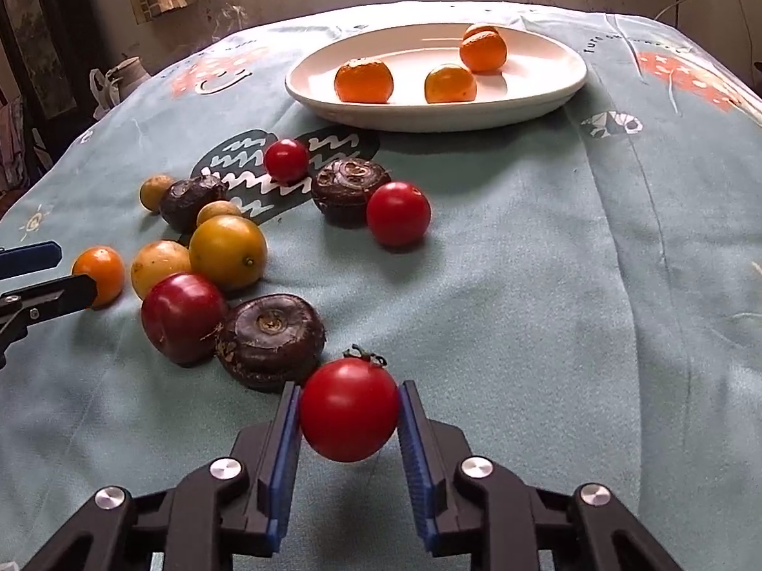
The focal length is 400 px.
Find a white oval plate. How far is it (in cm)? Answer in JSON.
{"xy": [542, 72], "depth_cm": 28.2}
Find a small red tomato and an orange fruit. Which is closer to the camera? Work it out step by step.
Small red tomato: at (349, 401), depth ≈ 10.3 cm
Orange fruit: at (98, 261), depth ≈ 20.1 cm
Compare the depths: 10.3 < 20.1
Answer: small red tomato
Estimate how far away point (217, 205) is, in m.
0.214
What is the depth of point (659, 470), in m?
0.091
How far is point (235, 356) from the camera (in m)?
0.143
